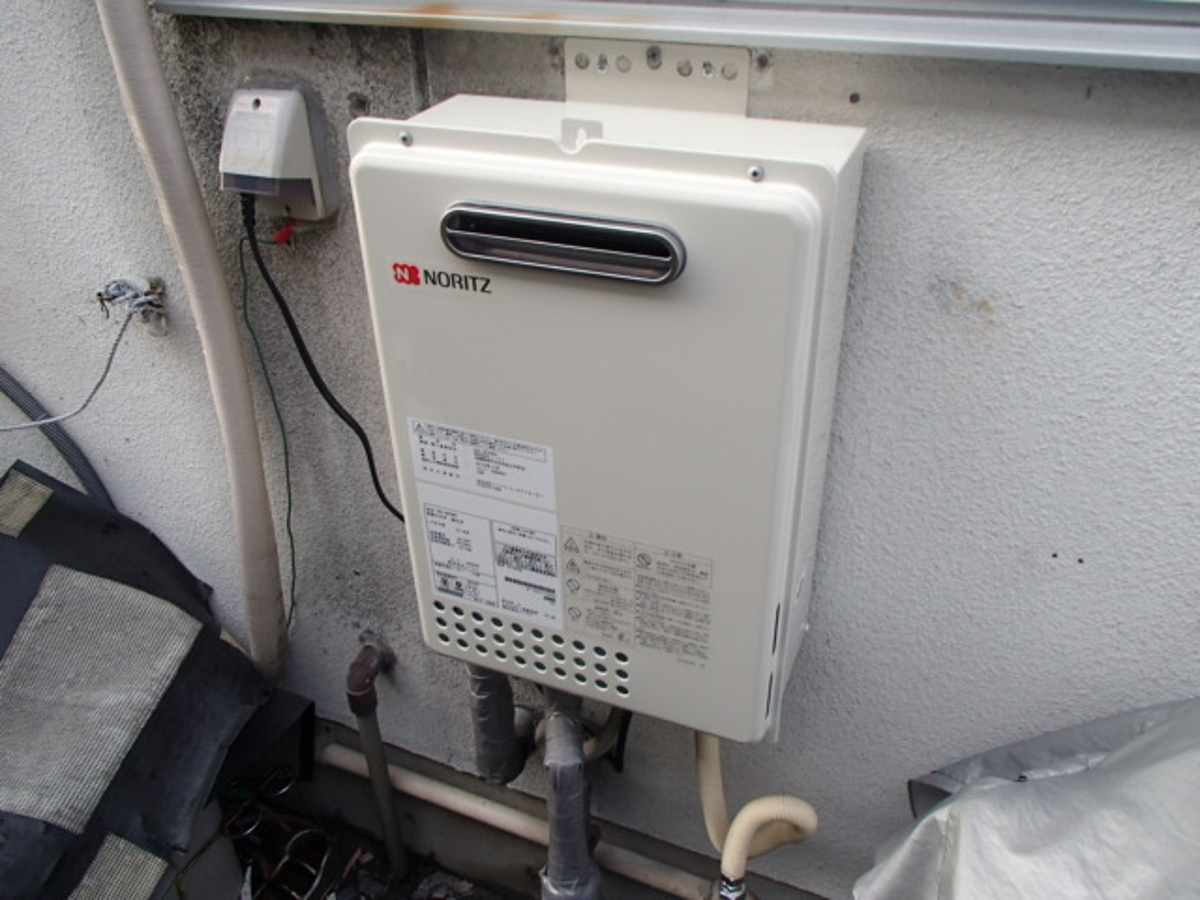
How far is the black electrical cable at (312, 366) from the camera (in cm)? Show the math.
Edges: (240, 198), (391, 516)
Physical size: about 35.9 cm
Size in pixels = sqrt((391 - 240)^2 + (516 - 198)^2) = 352 px
Focal length: about 970 px
Distance from the camera = focal length * physical size / size in pixels = 970 * 35.9 / 352 = 98.9 cm
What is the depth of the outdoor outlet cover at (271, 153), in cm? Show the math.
Edges: (278, 86), (278, 218)
Physical size: about 12.0 cm
Size in pixels = 218 - 86 = 132 px
Distance from the camera = focal length * physical size / size in pixels = 970 * 12.0 / 132 = 88.2 cm
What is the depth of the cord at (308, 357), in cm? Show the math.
Edges: (240, 194), (392, 516)
Physical size: about 36.3 cm
Size in pixels = sqrt((392 - 240)^2 + (516 - 194)^2) = 356 px
Distance from the camera = focal length * physical size / size in pixels = 970 * 36.3 / 356 = 98.9 cm
